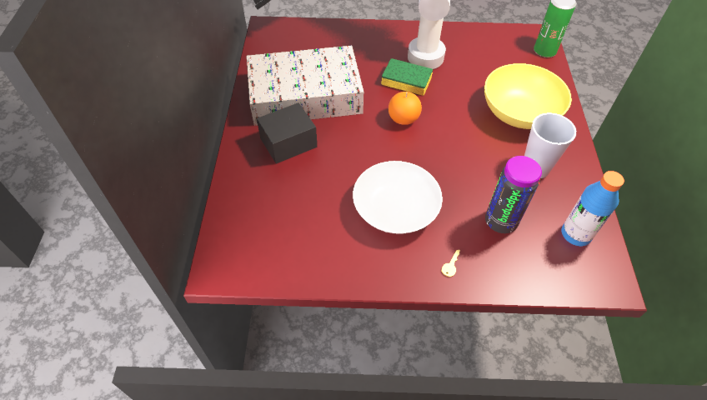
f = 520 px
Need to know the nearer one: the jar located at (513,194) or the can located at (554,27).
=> The jar
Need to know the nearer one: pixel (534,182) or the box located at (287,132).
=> Pixel (534,182)
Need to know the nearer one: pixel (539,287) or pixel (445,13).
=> Pixel (539,287)
